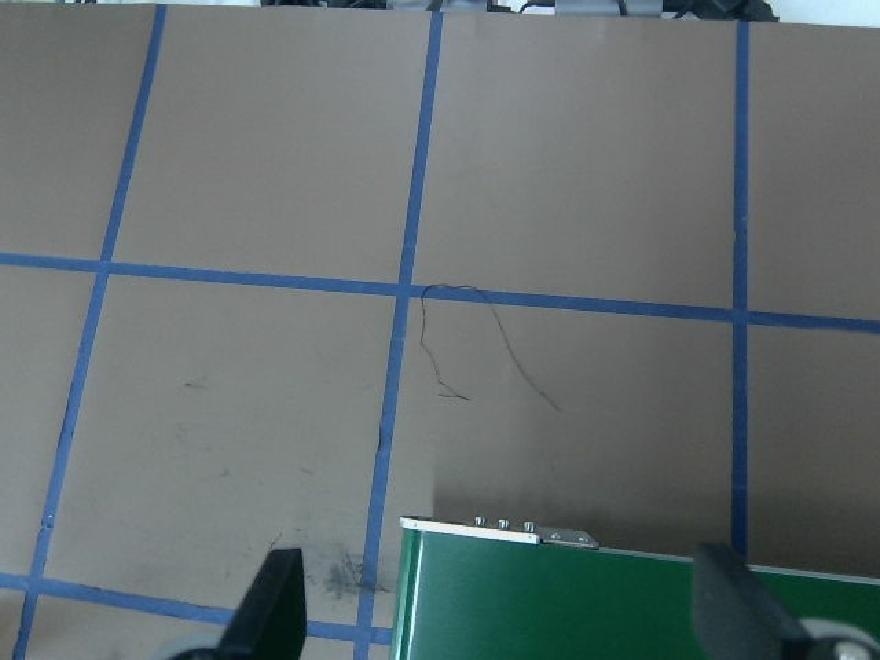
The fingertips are 11.2 inches off the table.
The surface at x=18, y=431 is 0.0 inches above the table.
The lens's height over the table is 17.9 inches.
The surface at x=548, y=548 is 2.7 inches above the table.
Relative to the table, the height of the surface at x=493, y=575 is 2.7 inches.
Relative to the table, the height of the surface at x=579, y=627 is 2.7 inches.
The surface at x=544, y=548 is 2.7 inches above the table.
